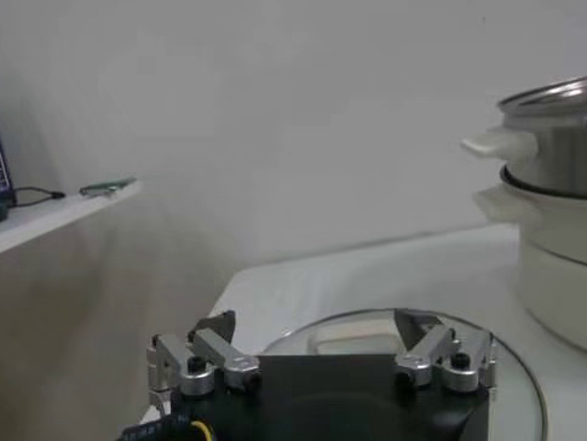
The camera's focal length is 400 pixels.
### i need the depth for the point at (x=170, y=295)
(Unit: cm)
80.1 cm

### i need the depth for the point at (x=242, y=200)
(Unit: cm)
72.8 cm

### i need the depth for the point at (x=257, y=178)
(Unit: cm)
71.3 cm

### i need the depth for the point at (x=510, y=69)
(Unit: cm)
60.8 cm

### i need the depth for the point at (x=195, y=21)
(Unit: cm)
65.5 cm

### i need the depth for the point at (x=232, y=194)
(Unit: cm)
72.7 cm

